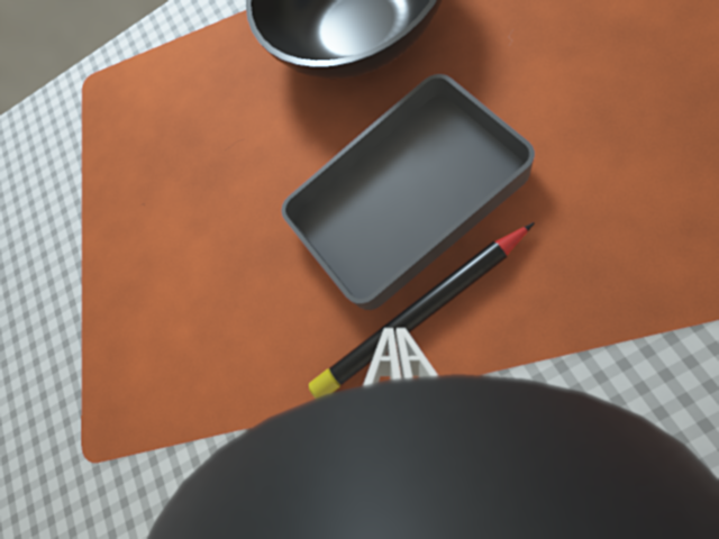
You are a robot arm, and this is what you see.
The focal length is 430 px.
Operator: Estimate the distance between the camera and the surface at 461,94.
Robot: 218 mm
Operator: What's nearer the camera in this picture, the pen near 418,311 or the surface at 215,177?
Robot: the pen near 418,311
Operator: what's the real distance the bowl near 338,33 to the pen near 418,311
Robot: 180 mm
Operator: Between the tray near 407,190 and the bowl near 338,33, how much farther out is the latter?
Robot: 39 mm
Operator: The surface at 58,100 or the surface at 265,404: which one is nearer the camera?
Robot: the surface at 265,404
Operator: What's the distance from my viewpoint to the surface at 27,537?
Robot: 228 mm
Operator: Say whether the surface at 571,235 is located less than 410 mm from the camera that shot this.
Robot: yes
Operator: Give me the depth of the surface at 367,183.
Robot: 231 mm
